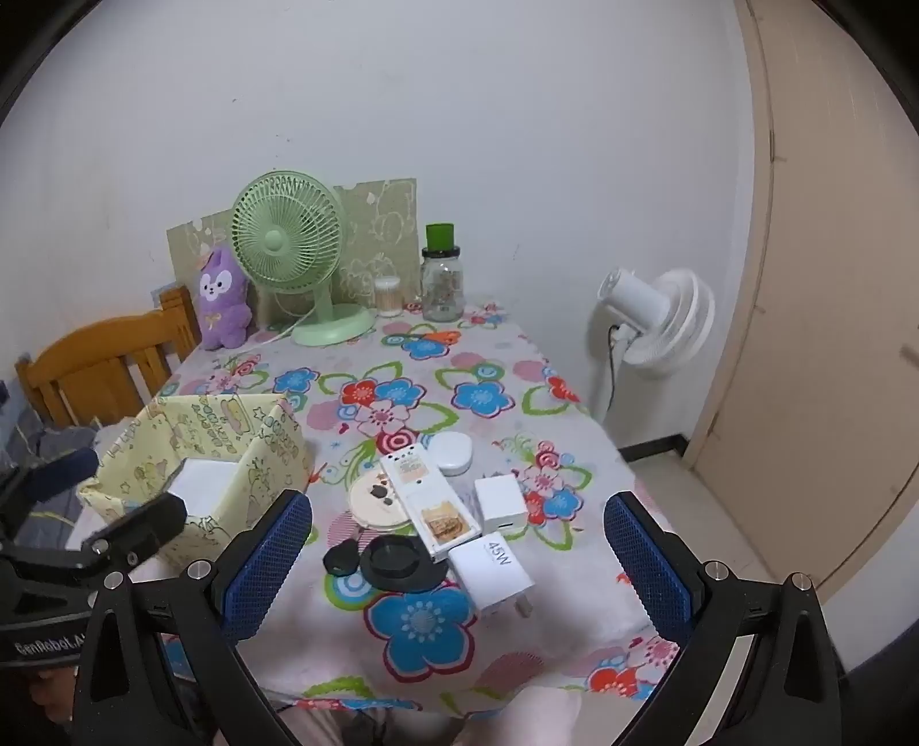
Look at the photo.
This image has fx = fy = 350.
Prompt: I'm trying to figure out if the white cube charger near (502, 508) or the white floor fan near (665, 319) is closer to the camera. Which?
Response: white cube charger

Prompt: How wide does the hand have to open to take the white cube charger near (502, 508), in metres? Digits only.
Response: 0.038

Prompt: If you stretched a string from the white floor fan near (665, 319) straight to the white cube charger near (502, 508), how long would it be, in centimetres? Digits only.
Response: 63.2

